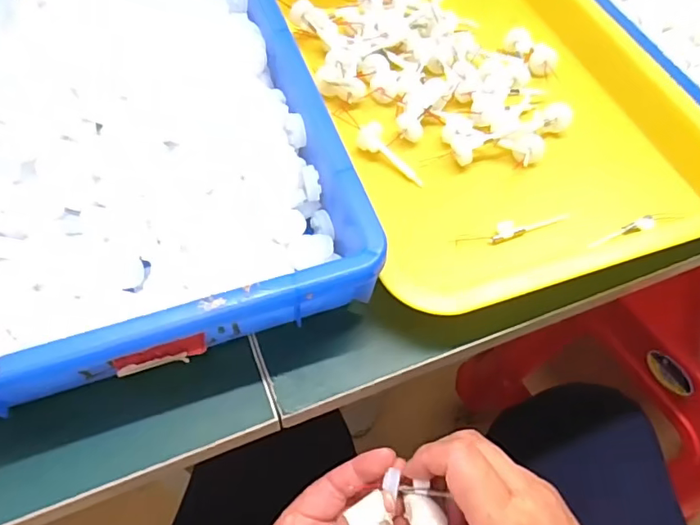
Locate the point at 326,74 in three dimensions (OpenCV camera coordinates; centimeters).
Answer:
(-1.7, -13.8, 38.4)

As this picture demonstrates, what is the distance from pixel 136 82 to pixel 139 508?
2.607 feet

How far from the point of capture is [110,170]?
0.316 m

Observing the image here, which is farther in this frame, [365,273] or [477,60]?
[477,60]

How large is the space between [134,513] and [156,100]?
79.8 cm

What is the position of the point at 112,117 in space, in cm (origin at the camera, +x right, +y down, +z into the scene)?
(-14.8, -9.1, 32.7)

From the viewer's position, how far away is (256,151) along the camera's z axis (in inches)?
12.67

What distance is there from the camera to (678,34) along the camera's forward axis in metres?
0.435

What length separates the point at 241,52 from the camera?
14.03 inches

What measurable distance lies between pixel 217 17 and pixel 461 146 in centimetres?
20.0

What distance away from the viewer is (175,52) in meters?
0.355

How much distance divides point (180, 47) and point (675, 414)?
0.642 metres

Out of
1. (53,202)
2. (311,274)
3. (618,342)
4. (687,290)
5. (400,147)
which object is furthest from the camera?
(618,342)

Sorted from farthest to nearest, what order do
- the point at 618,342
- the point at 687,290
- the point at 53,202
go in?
the point at 618,342
the point at 687,290
the point at 53,202

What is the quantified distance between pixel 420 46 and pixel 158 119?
204 mm

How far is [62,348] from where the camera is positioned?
224 millimetres

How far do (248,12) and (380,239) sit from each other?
0.229m

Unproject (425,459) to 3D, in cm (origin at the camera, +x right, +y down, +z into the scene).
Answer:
(4.1, 10.7, 28.3)

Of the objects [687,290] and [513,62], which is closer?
[513,62]

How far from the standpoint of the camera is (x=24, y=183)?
0.990ft

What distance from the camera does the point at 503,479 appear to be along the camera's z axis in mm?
264

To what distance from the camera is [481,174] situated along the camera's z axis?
0.366 meters
